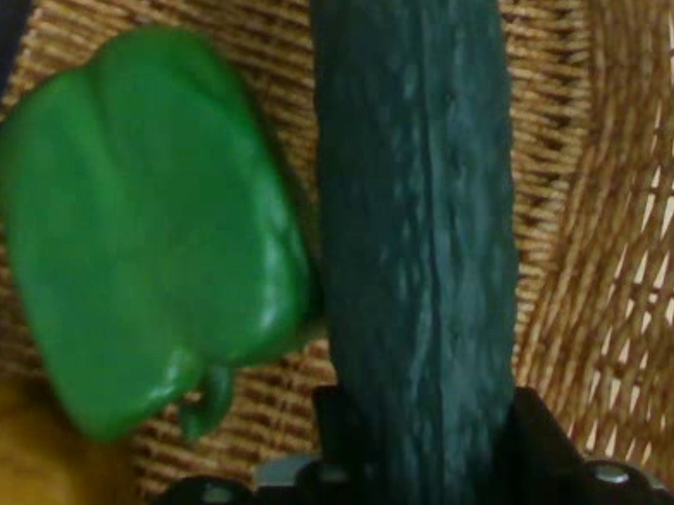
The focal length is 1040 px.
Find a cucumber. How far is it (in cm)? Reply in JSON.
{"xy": [413, 81], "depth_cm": 15.5}
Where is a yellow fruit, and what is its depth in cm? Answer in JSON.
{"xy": [4, 498], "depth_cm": 21.8}
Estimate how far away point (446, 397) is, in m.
0.15
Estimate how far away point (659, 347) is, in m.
0.24
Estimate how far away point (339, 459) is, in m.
0.15
